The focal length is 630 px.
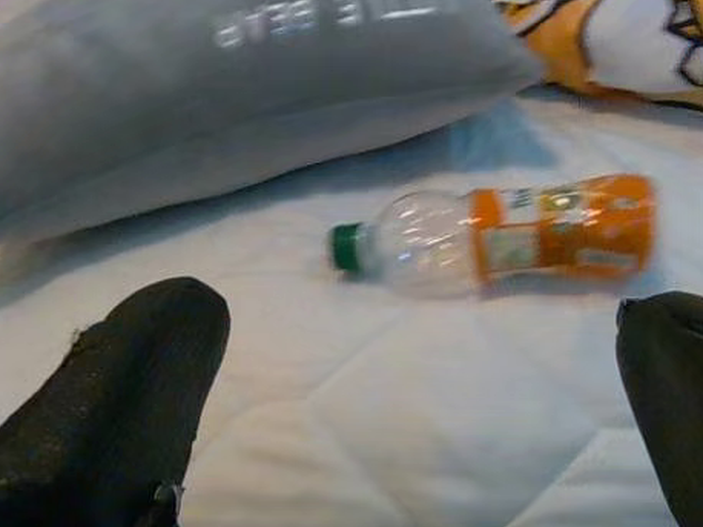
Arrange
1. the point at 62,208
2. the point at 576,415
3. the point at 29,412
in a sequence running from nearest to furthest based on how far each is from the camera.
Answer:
the point at 29,412 < the point at 576,415 < the point at 62,208

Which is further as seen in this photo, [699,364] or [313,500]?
[313,500]

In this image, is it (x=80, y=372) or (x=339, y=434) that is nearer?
(x=80, y=372)

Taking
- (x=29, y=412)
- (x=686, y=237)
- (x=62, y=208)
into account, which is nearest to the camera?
(x=29, y=412)

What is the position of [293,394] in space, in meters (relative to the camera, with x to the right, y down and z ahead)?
(-0.032, 0.074, 0.357)

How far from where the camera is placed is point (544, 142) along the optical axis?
1.498ft

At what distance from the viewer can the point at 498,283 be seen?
36.4 cm

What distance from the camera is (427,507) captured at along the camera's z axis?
0.326 meters

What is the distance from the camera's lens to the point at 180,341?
0.085 metres

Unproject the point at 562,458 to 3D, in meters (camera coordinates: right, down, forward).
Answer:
(0.108, 0.100, 0.316)

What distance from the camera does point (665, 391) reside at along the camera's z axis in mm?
85

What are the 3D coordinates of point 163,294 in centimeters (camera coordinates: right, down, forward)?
(-2.7, 0.5, 9.3)

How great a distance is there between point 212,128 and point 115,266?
125 mm

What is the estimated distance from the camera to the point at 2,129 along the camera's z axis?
0.387 m

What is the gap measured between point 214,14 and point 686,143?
325mm

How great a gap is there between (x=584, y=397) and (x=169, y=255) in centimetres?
28.7

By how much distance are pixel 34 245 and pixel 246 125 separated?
0.666 ft

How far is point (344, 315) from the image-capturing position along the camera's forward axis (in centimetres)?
37.7

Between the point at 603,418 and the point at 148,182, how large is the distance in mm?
316

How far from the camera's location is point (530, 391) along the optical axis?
0.330 meters

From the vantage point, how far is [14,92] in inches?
15.23

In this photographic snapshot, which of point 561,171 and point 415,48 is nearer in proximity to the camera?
point 415,48

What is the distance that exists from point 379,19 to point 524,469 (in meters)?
0.274
